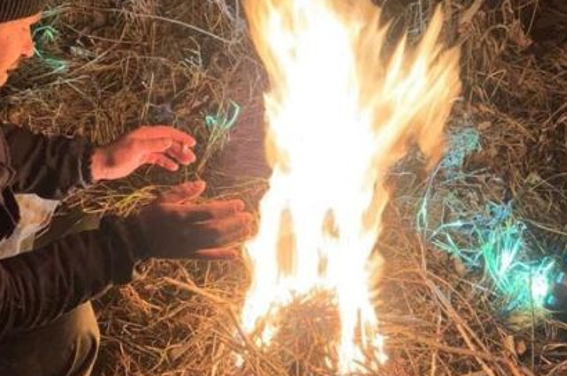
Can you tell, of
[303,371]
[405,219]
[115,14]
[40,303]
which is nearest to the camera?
[40,303]

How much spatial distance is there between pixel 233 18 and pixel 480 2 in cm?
166

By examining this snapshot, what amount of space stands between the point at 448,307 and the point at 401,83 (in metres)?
1.20

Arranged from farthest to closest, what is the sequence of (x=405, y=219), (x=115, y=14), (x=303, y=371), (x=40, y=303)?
(x=115, y=14), (x=405, y=219), (x=303, y=371), (x=40, y=303)

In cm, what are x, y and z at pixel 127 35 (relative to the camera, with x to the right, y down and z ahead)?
(-110, -108, 448)

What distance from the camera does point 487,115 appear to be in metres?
4.07

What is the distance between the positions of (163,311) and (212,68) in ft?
5.91

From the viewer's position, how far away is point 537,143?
13.0 ft

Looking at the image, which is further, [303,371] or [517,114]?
[517,114]

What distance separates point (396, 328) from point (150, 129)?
1565mm

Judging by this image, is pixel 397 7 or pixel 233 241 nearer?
pixel 233 241

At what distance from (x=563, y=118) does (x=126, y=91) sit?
2.86 meters

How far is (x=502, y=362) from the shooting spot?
301 cm

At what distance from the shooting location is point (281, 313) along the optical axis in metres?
2.94

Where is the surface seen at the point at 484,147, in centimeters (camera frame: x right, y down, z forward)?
(128, -26, 393)

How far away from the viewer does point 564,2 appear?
182 inches

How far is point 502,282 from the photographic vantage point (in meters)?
3.39

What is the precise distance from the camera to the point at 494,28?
4.38m

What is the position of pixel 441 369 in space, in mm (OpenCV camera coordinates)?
(766, 878, 3020)

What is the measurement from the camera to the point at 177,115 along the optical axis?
13.3ft

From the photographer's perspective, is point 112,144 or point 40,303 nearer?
point 40,303

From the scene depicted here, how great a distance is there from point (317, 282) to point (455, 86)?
1.84 metres

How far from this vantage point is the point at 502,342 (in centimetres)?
311
